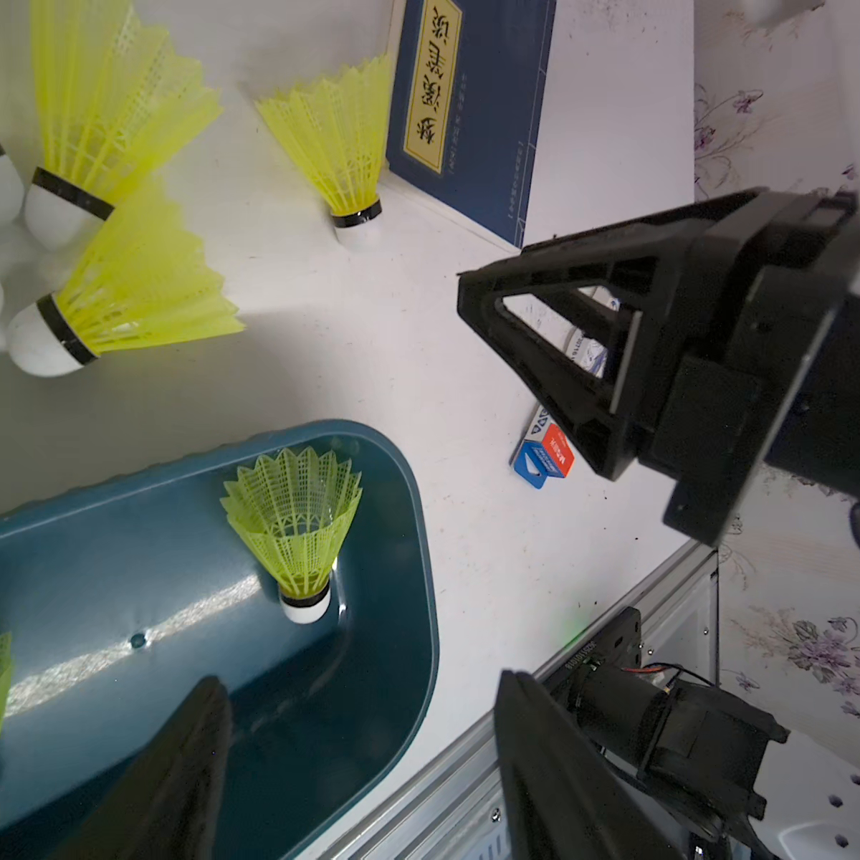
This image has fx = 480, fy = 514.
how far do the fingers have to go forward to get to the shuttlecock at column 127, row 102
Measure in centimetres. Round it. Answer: About 13 centimetres
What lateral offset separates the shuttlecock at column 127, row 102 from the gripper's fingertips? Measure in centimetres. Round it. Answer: Left by 8 centimetres
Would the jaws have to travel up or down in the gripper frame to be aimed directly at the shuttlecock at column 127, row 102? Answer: Up
